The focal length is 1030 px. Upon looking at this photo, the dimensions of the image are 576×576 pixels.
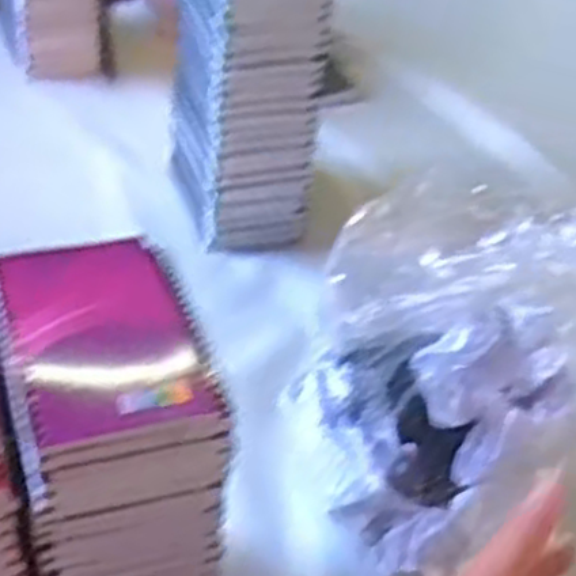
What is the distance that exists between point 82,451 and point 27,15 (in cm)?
72.2

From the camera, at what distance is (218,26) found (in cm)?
79.5

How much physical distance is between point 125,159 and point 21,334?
1.761 ft

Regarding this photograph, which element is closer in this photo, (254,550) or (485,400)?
(485,400)

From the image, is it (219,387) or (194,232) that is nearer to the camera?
(219,387)

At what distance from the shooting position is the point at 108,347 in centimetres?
47.1

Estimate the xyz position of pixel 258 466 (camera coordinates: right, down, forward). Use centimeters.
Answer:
(-2.1, 12.6, 71.9)

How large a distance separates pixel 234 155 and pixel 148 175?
0.433 ft

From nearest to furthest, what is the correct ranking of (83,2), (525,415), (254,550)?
(525,415), (254,550), (83,2)

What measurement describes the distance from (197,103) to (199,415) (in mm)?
463

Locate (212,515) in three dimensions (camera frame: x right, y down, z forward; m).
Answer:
(-0.037, 0.112, 0.498)

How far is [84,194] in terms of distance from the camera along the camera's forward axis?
36.87 inches

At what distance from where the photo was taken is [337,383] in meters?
0.66

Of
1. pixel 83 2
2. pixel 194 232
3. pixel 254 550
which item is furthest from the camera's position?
pixel 83 2

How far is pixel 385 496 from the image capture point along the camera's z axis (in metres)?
0.62

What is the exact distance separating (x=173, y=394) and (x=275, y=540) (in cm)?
27.6

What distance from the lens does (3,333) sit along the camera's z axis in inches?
18.44

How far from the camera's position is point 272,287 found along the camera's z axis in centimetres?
88.9

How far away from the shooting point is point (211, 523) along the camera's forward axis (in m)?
0.50

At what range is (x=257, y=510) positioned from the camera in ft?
2.31

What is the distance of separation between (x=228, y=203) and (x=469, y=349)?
0.33 m

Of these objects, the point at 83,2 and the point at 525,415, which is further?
the point at 83,2

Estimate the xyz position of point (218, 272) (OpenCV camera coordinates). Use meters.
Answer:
(-0.061, -0.013, 0.890)
